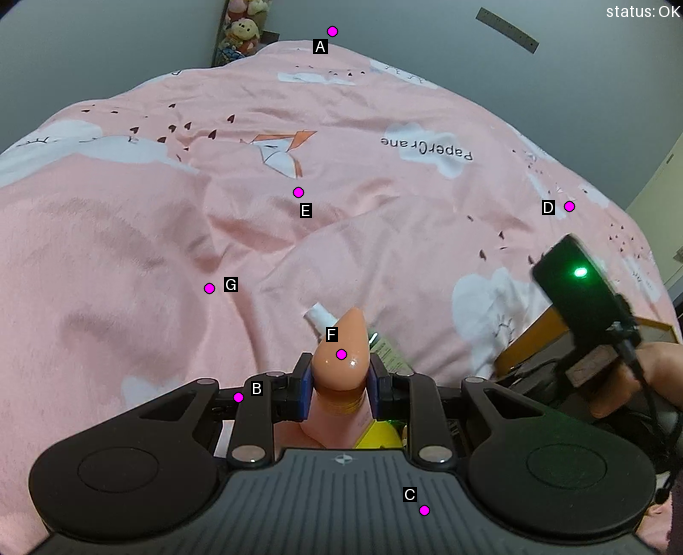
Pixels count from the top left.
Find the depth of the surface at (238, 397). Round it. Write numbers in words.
nine centimetres

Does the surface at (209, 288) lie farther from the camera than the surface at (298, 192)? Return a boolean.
false

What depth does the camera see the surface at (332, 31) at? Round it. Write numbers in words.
one hundred fifty-two centimetres

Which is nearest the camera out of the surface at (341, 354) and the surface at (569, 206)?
the surface at (341, 354)

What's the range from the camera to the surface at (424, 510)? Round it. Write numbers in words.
four centimetres

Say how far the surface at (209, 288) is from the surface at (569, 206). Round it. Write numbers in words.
ninety-eight centimetres

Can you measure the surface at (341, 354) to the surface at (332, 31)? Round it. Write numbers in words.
two hundred twelve centimetres

